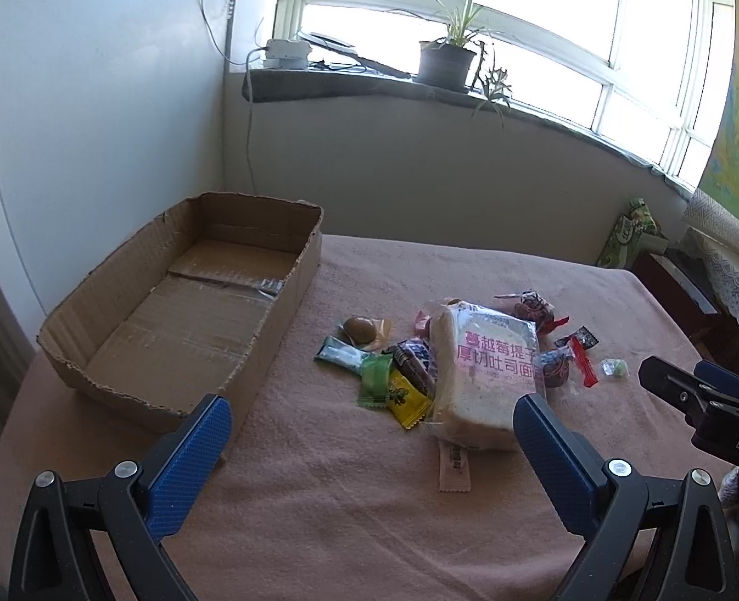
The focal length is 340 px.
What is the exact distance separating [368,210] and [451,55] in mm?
443

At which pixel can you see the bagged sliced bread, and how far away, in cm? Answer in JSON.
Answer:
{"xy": [481, 373], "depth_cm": 21.9}

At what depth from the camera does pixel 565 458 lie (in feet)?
0.226

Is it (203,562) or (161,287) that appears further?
(161,287)

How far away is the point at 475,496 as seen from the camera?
0.624ft

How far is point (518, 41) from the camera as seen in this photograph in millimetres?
1104

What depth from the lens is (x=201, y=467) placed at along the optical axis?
8.0cm

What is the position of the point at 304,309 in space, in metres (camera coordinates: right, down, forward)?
(-0.061, 0.008, 0.314)

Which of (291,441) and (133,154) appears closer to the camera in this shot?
(291,441)

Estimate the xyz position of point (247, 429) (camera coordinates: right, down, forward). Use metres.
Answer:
(-0.084, 0.088, 0.209)

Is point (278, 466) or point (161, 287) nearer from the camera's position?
point (278, 466)

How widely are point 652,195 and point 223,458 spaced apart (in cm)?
130.2

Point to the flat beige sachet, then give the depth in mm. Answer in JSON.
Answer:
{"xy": [454, 465], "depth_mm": 207}

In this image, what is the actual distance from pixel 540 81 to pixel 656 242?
99.5cm

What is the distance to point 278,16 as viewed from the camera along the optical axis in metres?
0.982

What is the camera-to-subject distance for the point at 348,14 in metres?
1.034

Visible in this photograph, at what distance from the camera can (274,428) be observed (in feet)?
0.697

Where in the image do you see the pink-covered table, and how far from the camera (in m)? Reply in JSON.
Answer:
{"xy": [325, 527], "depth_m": 0.166}

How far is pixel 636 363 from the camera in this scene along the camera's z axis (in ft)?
0.996

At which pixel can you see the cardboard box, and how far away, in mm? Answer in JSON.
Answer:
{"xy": [182, 312], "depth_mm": 279}

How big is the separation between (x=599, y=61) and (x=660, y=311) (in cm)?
160.8

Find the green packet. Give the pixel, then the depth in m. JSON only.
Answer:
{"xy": [377, 381], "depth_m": 0.249}
